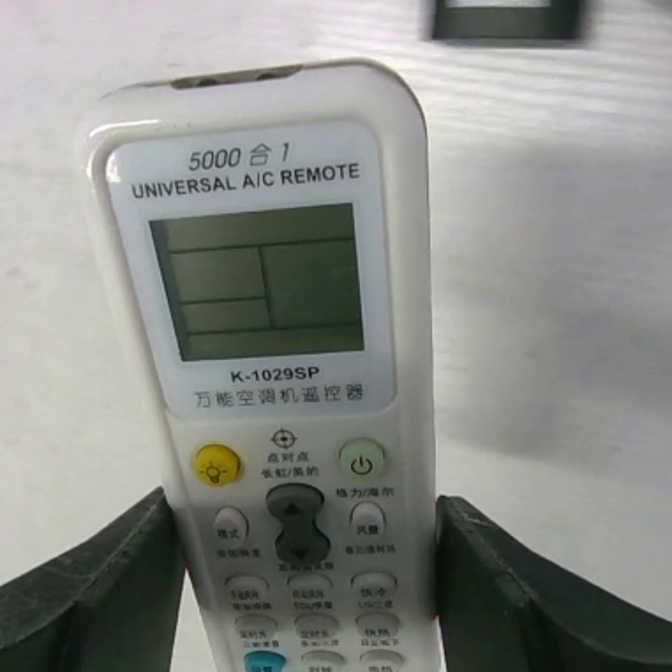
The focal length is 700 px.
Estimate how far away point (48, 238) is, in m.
0.27
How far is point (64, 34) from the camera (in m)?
0.23
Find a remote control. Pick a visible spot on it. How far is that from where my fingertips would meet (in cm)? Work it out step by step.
Where the fingertips would meet: at (308, 508), depth ≈ 14.9 cm
Remote control: at (258, 198), depth ≈ 9.4 cm
Ahead = object depth - fingertip depth = 9.4 - 14.9 = -5.5 cm
Right of the fingertips ≈ -0.6 cm
Down from the fingertips ≈ -4.9 cm
Straight-line distance = √(ahead² + right² + down²) = √((-5.5)² + (-0.6)² + (-4.9)²) = 7.4 cm
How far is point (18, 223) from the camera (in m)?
0.27
